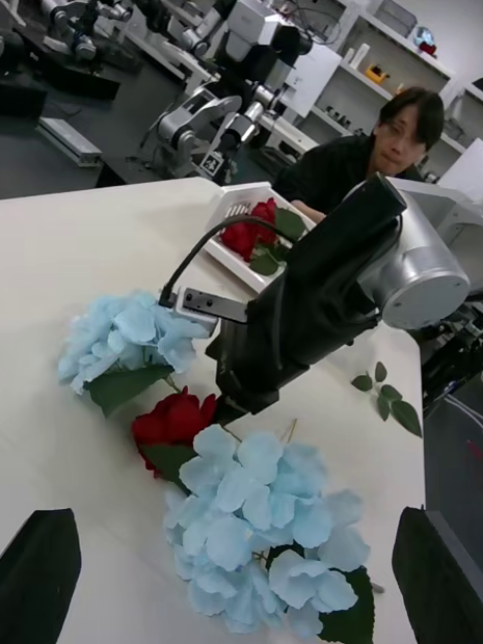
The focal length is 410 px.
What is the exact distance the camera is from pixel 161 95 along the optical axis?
496.3 cm

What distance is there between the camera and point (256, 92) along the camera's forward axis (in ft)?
6.79

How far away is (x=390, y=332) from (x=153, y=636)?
32.27 inches

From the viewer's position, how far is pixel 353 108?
5389 mm

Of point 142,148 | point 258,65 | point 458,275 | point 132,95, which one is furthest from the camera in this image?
point 132,95

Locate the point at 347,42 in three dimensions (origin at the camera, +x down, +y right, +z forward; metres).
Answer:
(-3.552, 1.341, 5.089)

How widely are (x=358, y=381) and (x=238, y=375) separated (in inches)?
15.24

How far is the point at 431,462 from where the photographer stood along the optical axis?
2.26 metres

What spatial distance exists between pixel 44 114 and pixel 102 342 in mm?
3038

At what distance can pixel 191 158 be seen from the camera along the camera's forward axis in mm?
2356

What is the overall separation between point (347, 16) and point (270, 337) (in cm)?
610.7

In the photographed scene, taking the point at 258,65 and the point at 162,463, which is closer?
the point at 162,463

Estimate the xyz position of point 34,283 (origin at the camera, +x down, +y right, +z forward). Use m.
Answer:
(-0.046, -0.241, 0.471)

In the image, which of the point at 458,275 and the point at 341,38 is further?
the point at 341,38

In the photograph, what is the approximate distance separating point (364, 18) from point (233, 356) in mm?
6073

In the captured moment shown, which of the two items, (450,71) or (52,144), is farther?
(450,71)

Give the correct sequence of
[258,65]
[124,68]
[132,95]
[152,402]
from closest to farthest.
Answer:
[152,402]
[258,65]
[132,95]
[124,68]

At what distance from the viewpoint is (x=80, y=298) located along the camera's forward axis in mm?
494

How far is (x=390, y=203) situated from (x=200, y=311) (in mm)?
181

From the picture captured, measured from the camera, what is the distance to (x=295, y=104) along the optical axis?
2.82 metres

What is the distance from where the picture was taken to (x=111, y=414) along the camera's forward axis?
0.40 meters

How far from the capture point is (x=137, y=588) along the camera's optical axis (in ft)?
0.99

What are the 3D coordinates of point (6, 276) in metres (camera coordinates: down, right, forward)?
(-0.051, -0.264, 0.454)
